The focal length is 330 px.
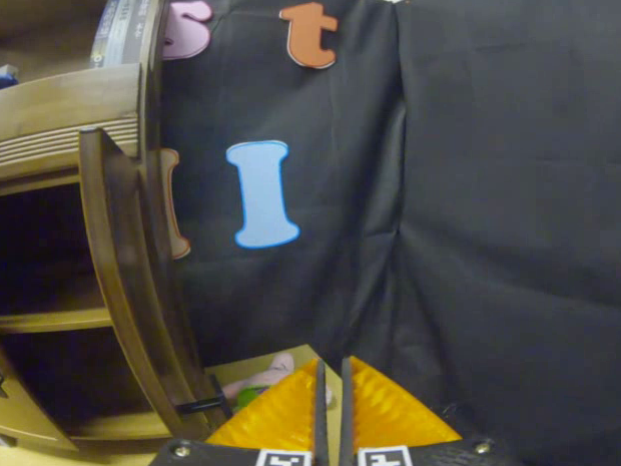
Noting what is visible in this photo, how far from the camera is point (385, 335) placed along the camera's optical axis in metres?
1.047

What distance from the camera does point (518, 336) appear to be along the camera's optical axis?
25.65 inches

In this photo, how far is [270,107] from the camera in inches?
30.45

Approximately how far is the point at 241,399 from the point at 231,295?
1.034 ft

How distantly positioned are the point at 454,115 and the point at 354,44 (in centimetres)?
40.8

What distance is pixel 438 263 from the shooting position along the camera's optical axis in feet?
2.843

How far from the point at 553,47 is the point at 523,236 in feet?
1.732

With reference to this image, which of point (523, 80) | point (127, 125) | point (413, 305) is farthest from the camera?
point (413, 305)

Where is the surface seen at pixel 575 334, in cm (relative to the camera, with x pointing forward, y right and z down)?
(51.2, 60.4, 26.8)

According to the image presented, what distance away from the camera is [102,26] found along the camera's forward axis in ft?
1.206

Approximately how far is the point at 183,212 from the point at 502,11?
1.012 m

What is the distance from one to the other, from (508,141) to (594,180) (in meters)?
0.240

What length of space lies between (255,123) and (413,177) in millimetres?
492

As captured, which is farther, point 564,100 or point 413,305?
point 413,305

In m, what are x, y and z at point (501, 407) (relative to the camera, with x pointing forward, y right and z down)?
(0.686, 0.553, 0.588)

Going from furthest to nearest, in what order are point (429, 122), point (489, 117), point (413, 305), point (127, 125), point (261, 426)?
point (413, 305)
point (429, 122)
point (489, 117)
point (127, 125)
point (261, 426)

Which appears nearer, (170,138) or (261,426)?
(261,426)

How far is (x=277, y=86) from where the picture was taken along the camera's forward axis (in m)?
0.771

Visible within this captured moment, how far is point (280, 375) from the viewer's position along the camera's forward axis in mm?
648

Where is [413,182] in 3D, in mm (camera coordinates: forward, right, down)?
(917, 309, -172)

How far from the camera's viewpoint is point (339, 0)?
0.784 metres

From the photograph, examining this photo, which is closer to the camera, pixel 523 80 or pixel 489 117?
pixel 523 80

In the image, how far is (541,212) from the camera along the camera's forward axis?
58.2cm
